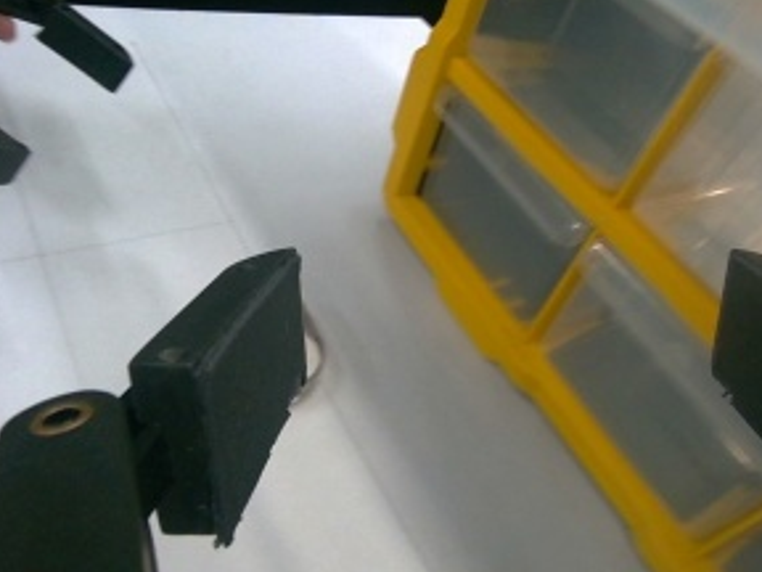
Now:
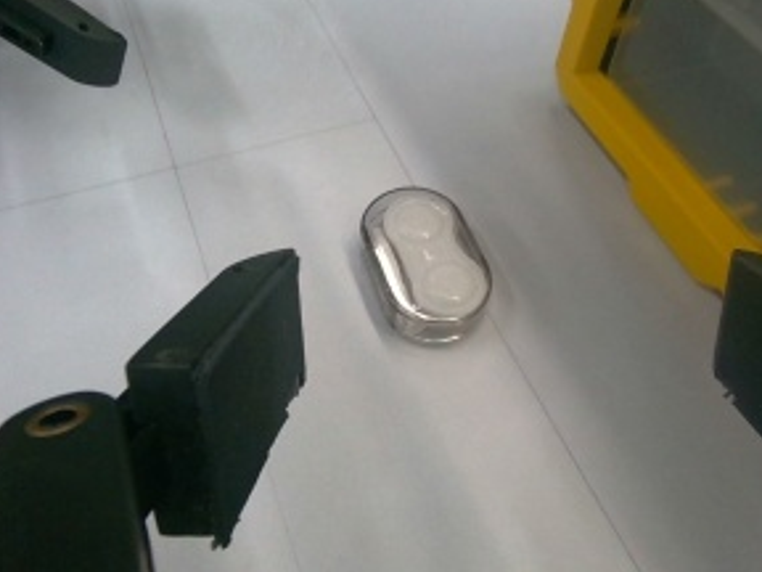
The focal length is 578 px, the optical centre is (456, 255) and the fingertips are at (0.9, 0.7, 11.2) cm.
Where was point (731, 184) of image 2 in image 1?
[507, 284]
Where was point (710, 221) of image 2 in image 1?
[492, 311]
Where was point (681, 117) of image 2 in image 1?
[471, 234]
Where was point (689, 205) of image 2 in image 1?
[478, 299]
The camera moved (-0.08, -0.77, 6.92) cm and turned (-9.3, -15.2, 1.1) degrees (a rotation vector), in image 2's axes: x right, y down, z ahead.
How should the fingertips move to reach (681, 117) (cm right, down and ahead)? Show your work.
In image 1: (471, 234)
Lens distortion: small
With the camera's turn undone = (471, 234) rotated by (9.3, 15.2, -1.1) degrees = (630, 133)
Disparity in x = 630 - 681 = -51 px
Pixels from centre = 630 - 456 = 174 px
Depth = (focal length * move right - pixels from centre * move ahead) / disparity = (578 * (-0.08) - 174 * 6.92) / (-51) = (-46.24 - 1204.08) / (-51) = -1250.32 / (-51) = 24.5 cm
Right of the camera = (x - centre x) * depth / focal length = (681 - 456) * 24.5 / 578 = 9.5 cm
Down from the camera = (y - centre y) * depth / focal length = (117 - 255) * 24.5 / 578 = -5.8 cm
Offset = (right, down, depth) - fingertips = (9.5, -5.8, 24.5) - (0.9, 0.7, 11.2) = (8.6, -6.5, 13.3) cm
Would closing now pinch that exact spot? no
